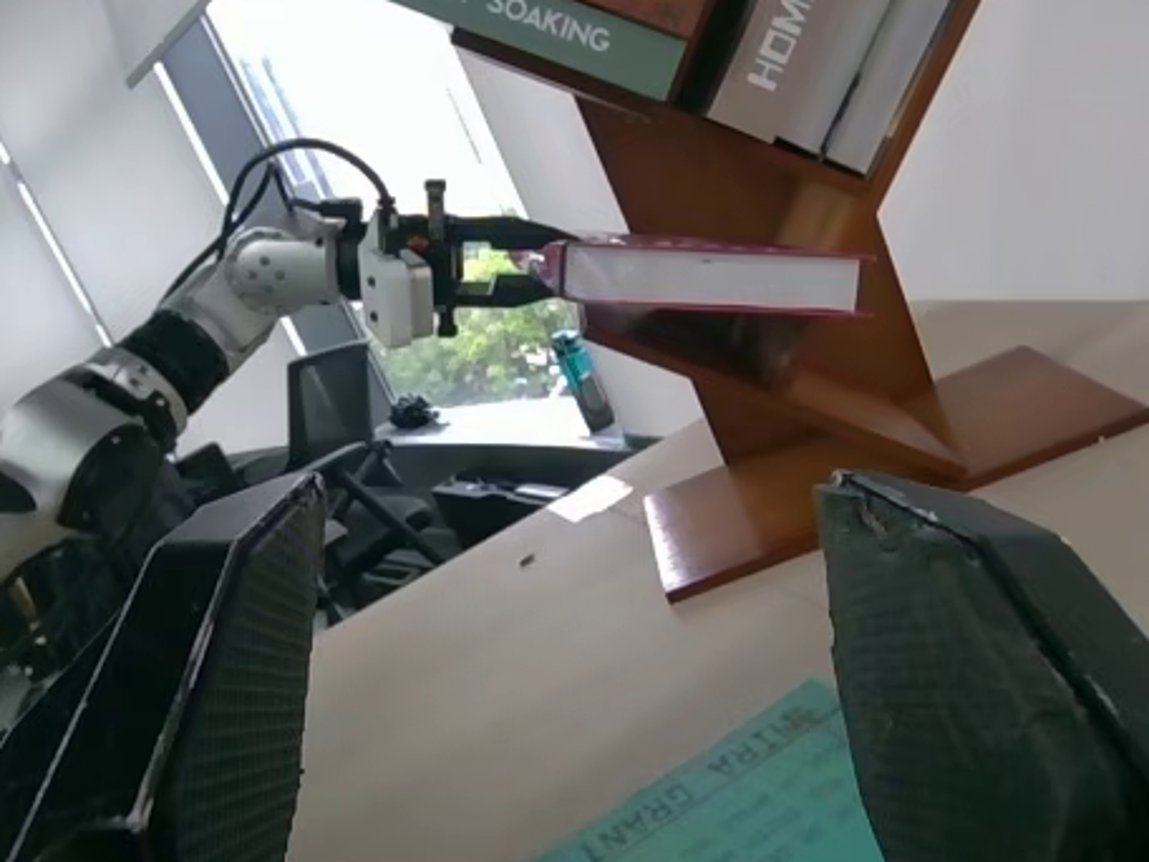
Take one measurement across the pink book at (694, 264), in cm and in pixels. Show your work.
Real span ≈ 3.5 cm
Opposite edges: (692, 307), (696, 239)
Span in pixels = sqrt((696 - 692)^2 + (307 - 239)^2) = 68 px
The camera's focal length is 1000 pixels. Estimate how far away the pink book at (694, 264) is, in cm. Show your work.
Distance from the camera = focal length * real span / span in pixels = 1000 * 3.5 / 68 = 51.5 cm
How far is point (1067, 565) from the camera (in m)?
0.073
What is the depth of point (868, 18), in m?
0.509
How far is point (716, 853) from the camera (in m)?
0.361
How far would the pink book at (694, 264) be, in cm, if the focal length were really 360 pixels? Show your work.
Distance from the camera = focal length * real span / span in pixels = 360 * 3.5 / 68 = 18.5 cm
